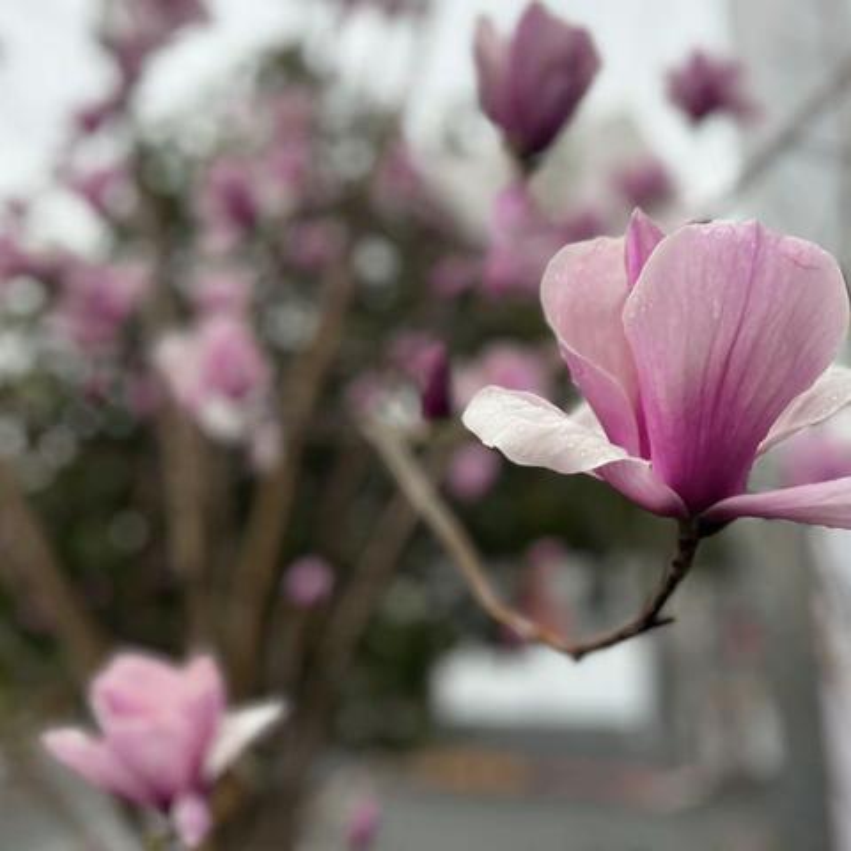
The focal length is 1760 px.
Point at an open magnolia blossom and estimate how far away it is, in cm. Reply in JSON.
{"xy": [162, 736], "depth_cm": 91.1}
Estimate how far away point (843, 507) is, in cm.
71.2
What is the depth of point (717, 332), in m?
0.720
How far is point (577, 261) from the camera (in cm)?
74.6
